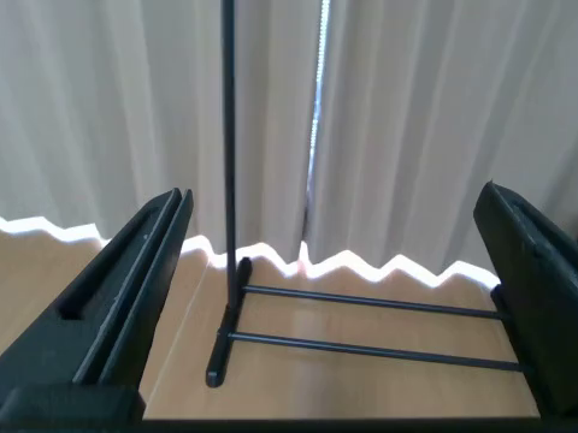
Give me the depth of the point at (267, 149).
40.8 in.
How far away from the viewer does the point at (121, 83) sit?
38.2 in.
between the point at (239, 200) and the point at (367, 361) which is further from camera
The point at (239, 200).
Find the distance between the point at (469, 131) and the camera.
35.5 in.
